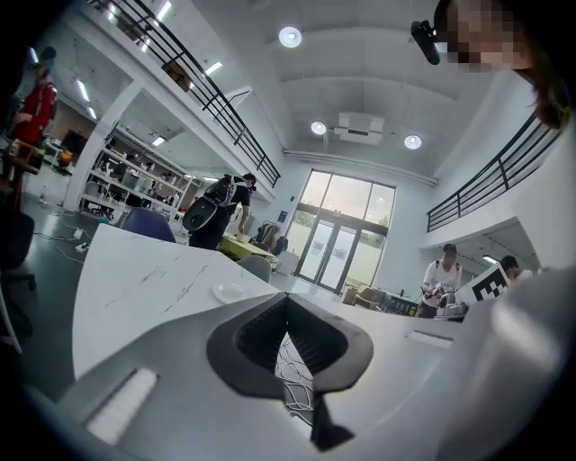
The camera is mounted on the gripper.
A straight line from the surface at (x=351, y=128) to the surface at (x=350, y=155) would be 1099 mm long.
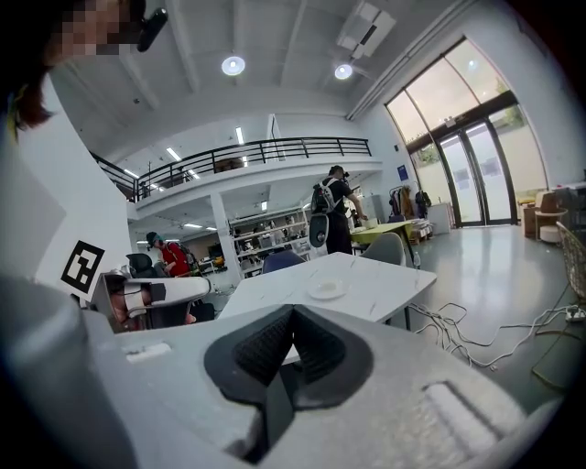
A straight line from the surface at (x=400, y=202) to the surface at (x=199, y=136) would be 7235 mm long.
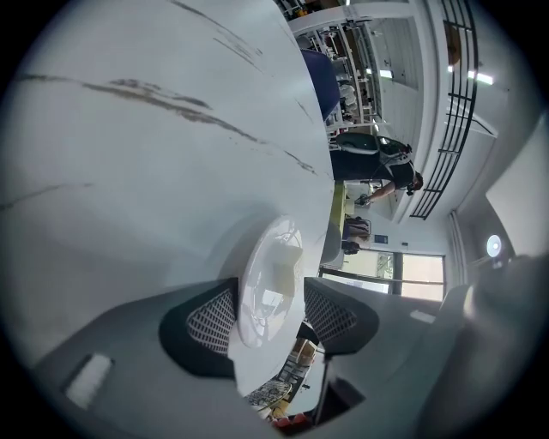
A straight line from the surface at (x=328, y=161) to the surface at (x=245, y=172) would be 390 mm long.
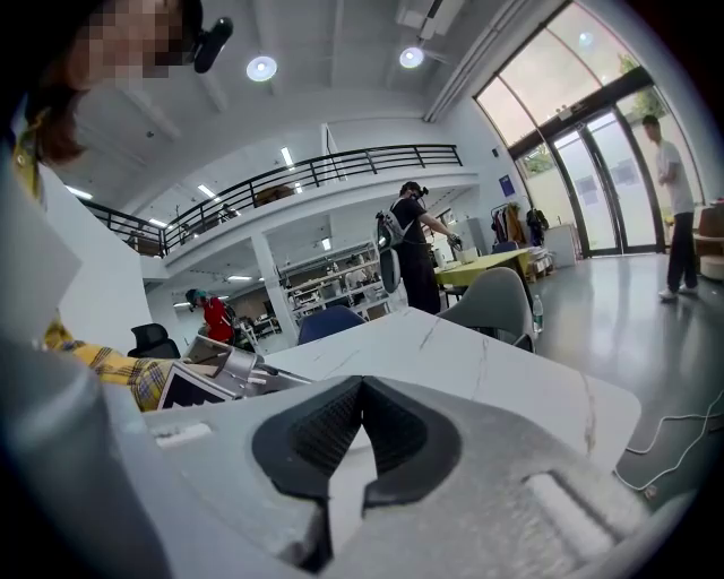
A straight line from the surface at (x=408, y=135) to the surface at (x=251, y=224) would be 4305 mm long.
